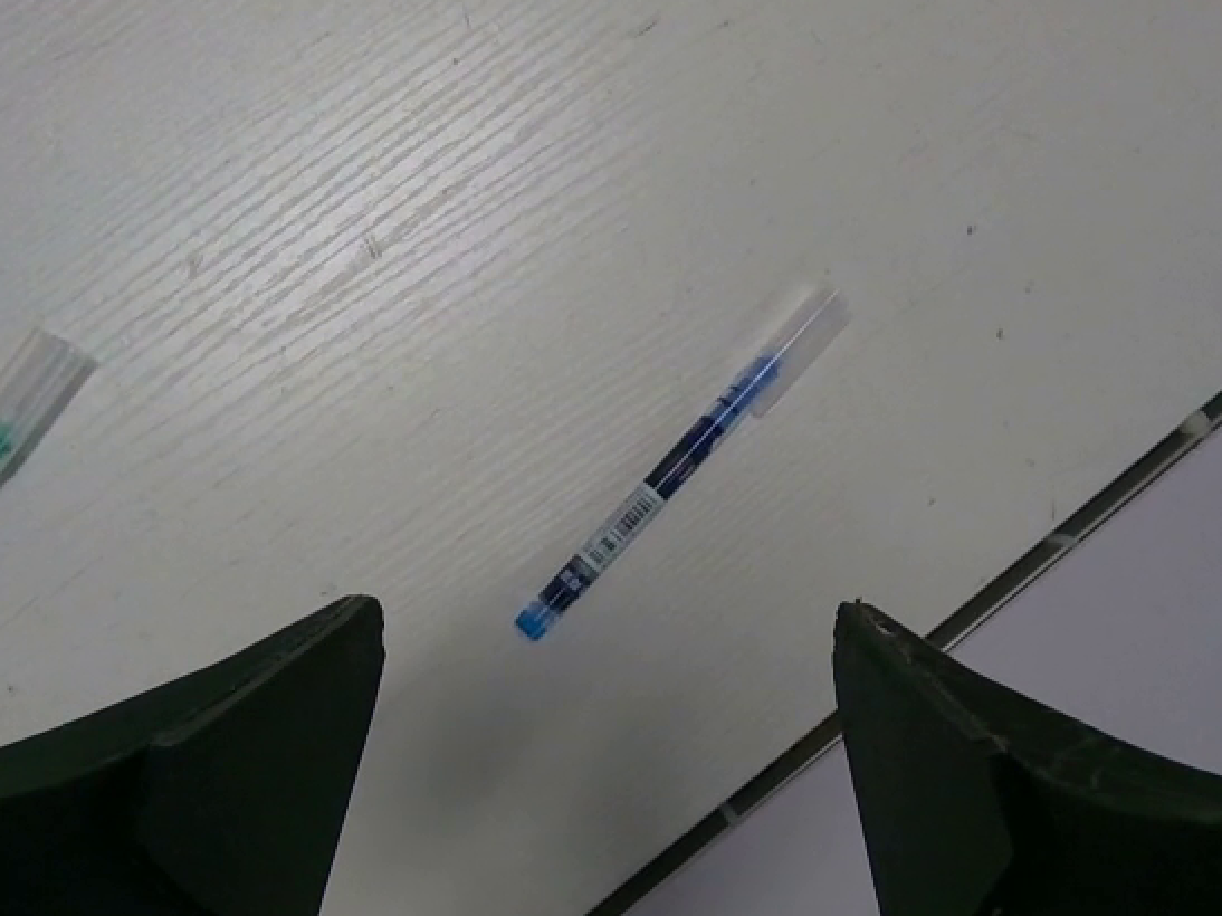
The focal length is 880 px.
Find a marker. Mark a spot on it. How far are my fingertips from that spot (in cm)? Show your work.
Where the fingertips would meet: at (603, 619), depth ≈ 14.9 cm
Marker: at (818, 316), depth ≈ 27.7 cm
Forward = object depth - fingertip depth = 27.7 - 14.9 = 12.8 cm
Right of the fingertips ≈ 6.3 cm
Down from the fingertips ≈ -8.1 cm
Distance = √(forward² + right² + down²) = √(12.8² + 6.3² + (-8.1)²) = 16.4 cm
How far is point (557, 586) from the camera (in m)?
0.27
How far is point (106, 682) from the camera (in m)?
0.25
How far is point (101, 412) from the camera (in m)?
0.24
